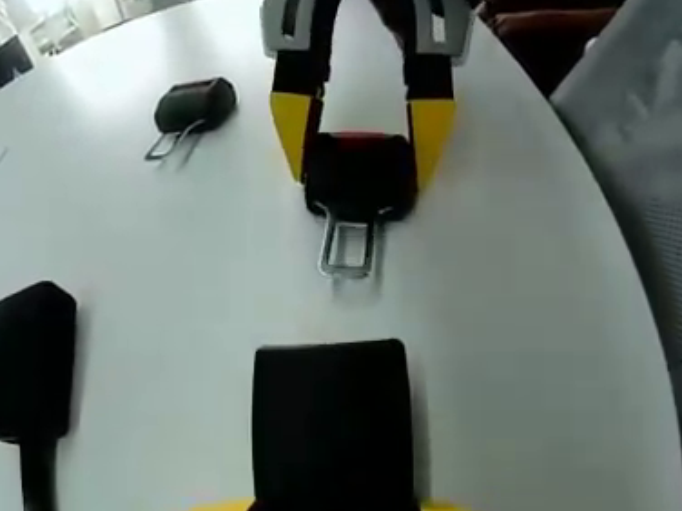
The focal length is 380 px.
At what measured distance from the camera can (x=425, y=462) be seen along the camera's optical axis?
0.408 feet

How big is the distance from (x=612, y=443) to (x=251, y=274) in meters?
0.18

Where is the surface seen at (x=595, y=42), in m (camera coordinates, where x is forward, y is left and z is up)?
(0.221, -0.197, 0.179)

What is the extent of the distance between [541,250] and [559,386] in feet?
0.24

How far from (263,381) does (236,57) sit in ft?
1.11

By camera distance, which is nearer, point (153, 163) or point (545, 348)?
point (545, 348)

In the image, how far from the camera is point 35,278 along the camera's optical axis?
0.19 m

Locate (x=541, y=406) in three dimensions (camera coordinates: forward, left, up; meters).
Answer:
(0.134, -0.083, -0.059)

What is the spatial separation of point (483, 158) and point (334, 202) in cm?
10.7

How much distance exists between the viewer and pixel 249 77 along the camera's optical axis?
1.002 feet

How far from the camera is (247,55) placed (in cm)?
34.0

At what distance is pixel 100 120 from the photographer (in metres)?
0.30

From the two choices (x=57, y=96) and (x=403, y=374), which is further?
(x=57, y=96)

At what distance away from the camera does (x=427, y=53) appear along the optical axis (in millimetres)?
163

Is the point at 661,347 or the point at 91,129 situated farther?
the point at 91,129

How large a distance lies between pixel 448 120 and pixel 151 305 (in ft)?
0.55

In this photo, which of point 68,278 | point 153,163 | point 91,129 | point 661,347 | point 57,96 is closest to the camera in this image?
point 661,347

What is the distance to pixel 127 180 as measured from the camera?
0.766 ft

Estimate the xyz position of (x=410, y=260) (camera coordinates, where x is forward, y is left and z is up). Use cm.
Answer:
(17.9, -3.3, -0.2)

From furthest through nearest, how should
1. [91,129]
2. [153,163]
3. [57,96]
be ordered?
1. [57,96]
2. [91,129]
3. [153,163]

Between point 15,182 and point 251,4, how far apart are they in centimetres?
40.9

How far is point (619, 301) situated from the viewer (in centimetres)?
16.1

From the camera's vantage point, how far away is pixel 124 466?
12.4 cm
